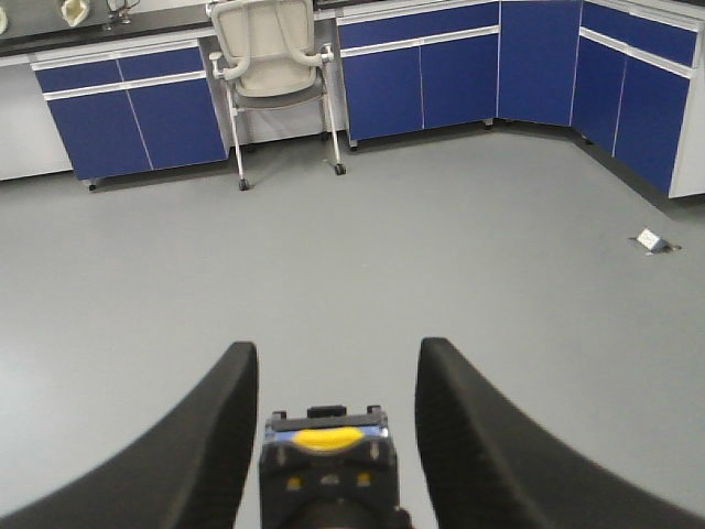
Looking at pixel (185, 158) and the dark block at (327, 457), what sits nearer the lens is the dark block at (327, 457).
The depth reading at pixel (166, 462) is 7 centimetres.
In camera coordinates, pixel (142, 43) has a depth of 256 centimetres.
